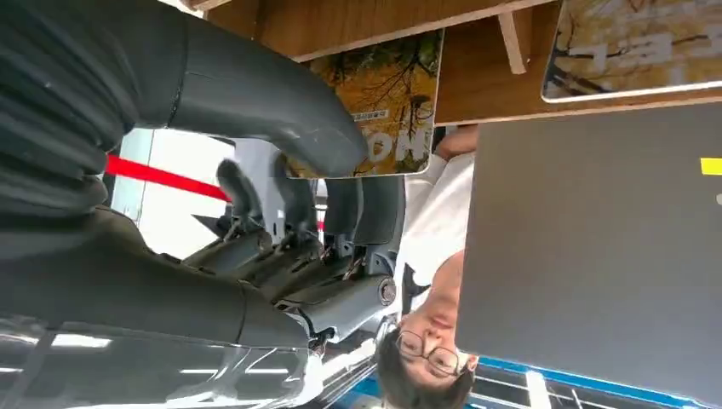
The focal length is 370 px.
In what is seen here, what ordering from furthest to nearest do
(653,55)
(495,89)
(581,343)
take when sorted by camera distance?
1. (581,343)
2. (495,89)
3. (653,55)

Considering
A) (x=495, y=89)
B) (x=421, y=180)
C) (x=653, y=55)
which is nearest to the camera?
(x=653, y=55)

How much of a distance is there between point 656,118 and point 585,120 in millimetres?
47

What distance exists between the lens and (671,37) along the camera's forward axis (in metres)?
0.068

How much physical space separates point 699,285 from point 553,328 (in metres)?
0.091

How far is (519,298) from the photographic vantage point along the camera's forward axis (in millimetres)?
249

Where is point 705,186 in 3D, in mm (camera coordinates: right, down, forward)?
(232, -14, 246)

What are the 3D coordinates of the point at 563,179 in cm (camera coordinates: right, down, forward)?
(14.8, -2.1, 26.8)

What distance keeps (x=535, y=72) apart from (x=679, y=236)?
207 mm

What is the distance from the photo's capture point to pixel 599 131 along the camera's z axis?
0.899 feet

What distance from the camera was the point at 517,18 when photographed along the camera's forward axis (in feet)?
0.339

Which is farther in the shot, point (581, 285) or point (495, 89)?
point (581, 285)

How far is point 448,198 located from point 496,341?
1.961 feet

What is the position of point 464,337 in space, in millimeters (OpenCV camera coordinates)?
(70, 88, 249)

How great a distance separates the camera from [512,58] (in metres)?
0.111

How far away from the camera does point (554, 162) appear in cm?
27.4

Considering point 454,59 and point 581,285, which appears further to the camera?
point 581,285

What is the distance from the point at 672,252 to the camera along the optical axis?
9.34 inches

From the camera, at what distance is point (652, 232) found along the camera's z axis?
24.4 cm

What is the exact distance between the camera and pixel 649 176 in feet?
0.839

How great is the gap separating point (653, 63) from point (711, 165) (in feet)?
0.859
